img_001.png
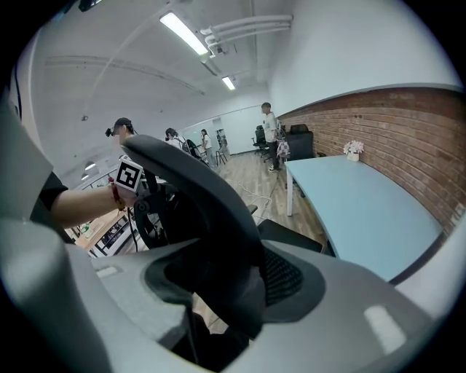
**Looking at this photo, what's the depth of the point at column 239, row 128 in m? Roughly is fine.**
5.4 m

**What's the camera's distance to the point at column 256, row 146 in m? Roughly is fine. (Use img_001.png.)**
5.1 m

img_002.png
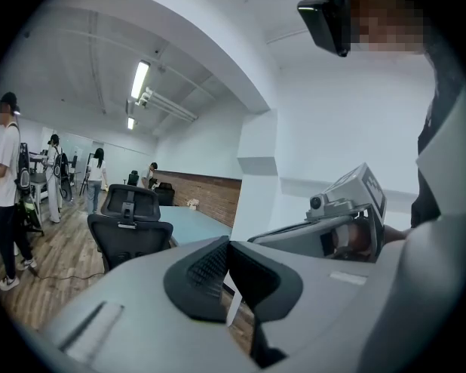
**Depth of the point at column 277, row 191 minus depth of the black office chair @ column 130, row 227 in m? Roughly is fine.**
0.6 m

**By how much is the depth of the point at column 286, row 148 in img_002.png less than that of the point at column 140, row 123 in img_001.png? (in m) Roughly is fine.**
2.1 m

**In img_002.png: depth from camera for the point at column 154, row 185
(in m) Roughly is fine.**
3.0 m

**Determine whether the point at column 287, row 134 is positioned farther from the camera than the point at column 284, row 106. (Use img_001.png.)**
No

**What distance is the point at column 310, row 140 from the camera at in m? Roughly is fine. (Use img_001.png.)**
1.8 m

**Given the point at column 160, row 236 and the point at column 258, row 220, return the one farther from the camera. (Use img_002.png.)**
The point at column 258, row 220

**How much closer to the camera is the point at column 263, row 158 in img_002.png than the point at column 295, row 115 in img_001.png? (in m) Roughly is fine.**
1.4 m

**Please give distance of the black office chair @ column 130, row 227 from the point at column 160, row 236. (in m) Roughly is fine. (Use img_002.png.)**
0.2 m

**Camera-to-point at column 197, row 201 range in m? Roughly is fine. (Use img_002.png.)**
2.2 m

